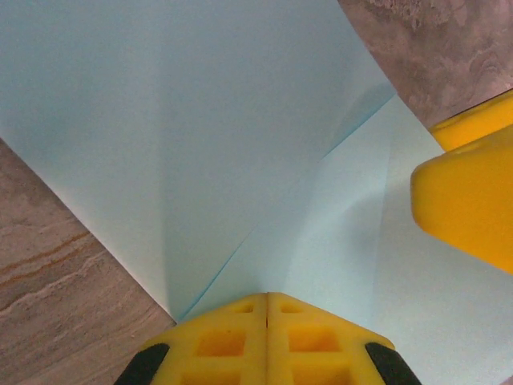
Please say whether the sheet located at (x=200, y=144) lies to the right of the robot's hand.
(a) No
(b) Yes
a
how far forward must the claw go to be level with the sheet located at (x=200, y=144)
In centimetres, please.
0.9 cm
